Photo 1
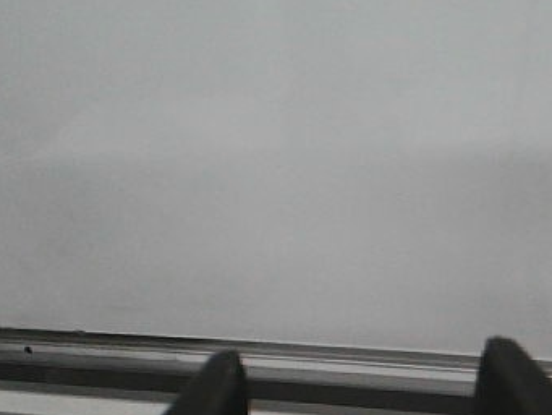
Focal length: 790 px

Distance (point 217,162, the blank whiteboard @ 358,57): 7.1 centimeters
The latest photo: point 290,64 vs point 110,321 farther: point 110,321
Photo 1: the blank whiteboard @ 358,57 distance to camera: 24.4 centimeters
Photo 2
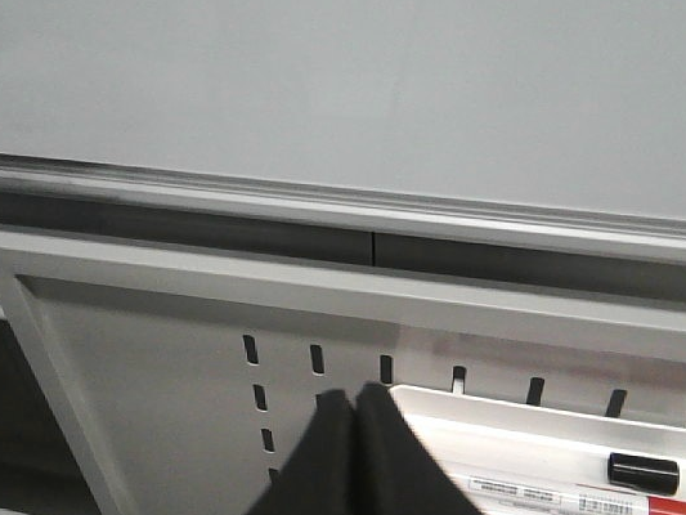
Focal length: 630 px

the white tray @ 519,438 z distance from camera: 33.9 centimeters
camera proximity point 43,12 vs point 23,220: point 43,12
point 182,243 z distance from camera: 32.9 centimeters
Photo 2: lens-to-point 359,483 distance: 9.3 centimeters
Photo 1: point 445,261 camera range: 28.1 centimeters
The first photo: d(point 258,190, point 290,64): 5.5 centimeters
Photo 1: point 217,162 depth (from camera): 28.9 centimeters
